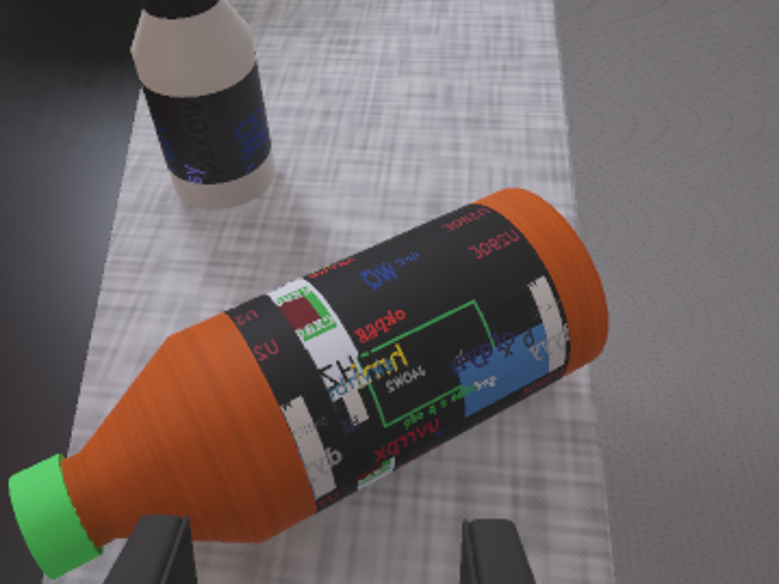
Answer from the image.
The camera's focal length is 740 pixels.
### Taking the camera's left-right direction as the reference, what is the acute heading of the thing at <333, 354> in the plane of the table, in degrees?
31 deg

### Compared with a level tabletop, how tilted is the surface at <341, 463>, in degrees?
74 deg

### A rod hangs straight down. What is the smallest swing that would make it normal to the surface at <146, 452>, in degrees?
36 deg

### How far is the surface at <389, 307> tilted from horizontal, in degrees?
13 deg

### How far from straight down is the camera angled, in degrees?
41 deg

